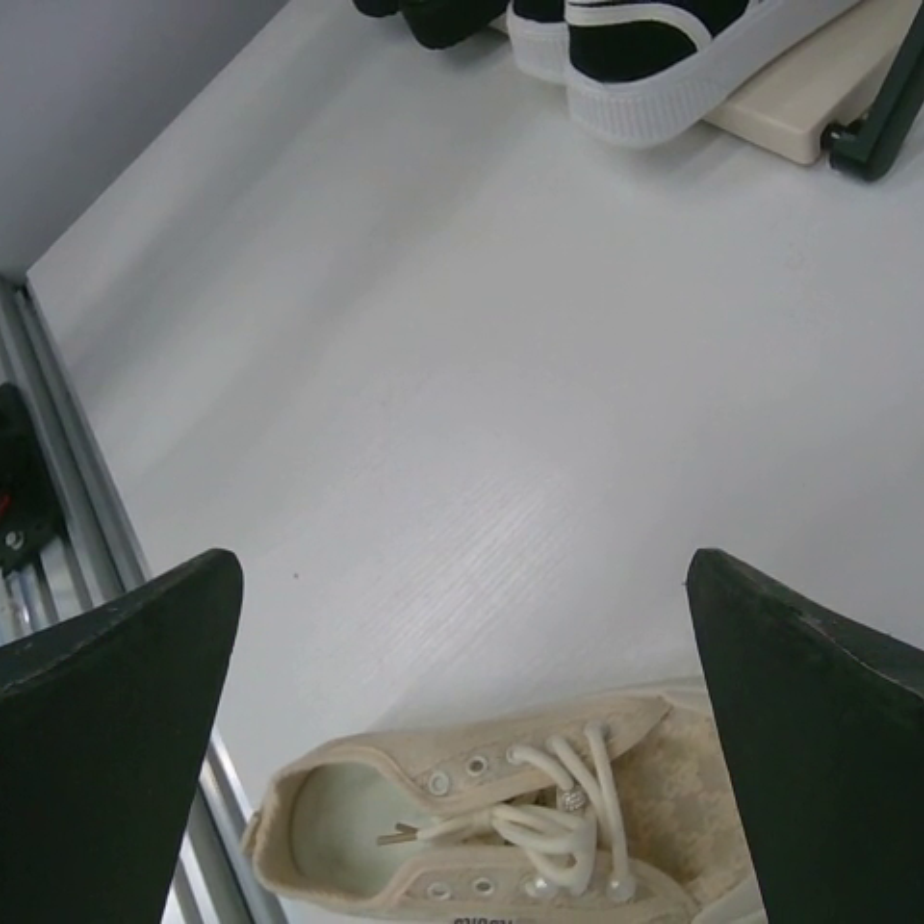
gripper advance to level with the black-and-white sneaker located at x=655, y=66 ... 31.9 centimetres.
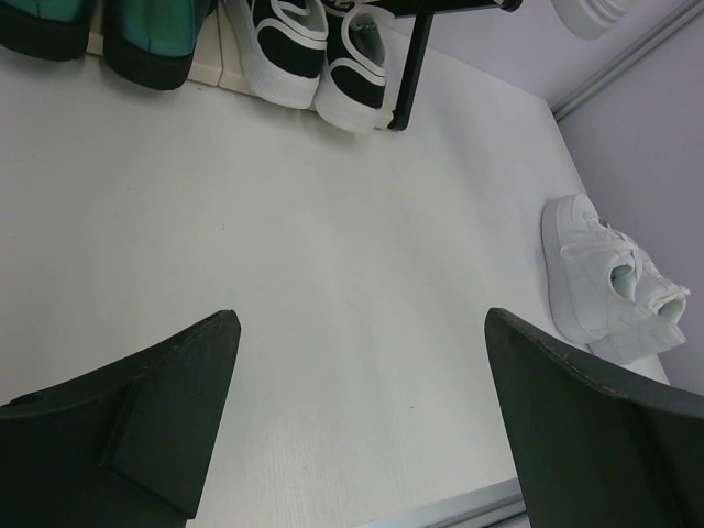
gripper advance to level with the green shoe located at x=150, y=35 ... 29.2 centimetres.
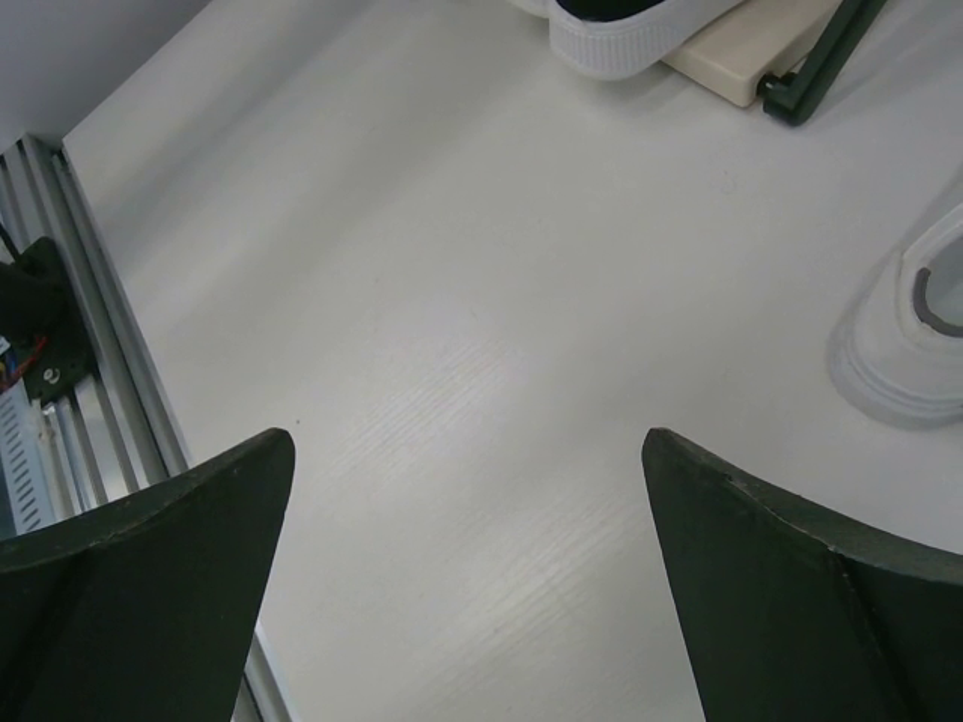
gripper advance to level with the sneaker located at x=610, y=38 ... 29.8 centimetres.
